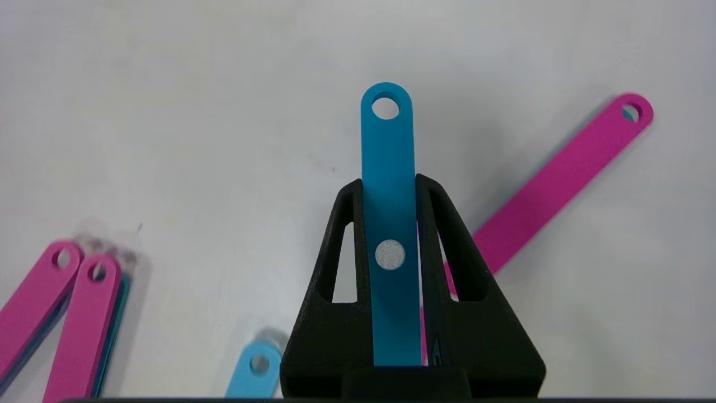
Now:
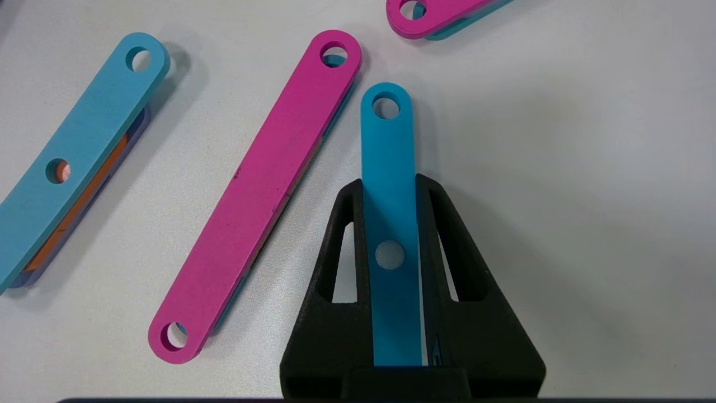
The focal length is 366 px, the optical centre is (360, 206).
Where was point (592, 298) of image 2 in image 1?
out of view
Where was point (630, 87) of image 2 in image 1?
[629, 282]
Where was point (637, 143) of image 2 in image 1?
[647, 325]
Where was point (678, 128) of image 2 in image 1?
[672, 306]
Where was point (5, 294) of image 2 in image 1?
out of view
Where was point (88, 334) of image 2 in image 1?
out of view
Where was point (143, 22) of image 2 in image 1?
[242, 318]
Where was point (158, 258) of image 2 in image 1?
out of view
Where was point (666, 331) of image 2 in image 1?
out of view
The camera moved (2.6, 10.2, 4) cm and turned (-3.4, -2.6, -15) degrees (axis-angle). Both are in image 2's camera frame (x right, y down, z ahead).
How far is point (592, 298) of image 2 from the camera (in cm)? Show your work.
In image 1: out of view, so can't triangulate
Depth: about 12.5 cm
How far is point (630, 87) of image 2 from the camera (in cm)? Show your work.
In image 1: (629, 282)
Lens distortion: small
With the camera's turn undone = (629, 282) rotated by (3.4, 2.6, 15) degrees = (624, 332)
Parallax in y = 332 - 87 = 245 px
Pixels from centre = 332 - 206 = 126 px
Depth = (focal length * move down - pixels from centre * move ahead) / parallax = (366 * 10.2 - 126 * 4) / 245 = (3733.2 - 504) / 245 = 3229.2 / 245 = 13.2 cm
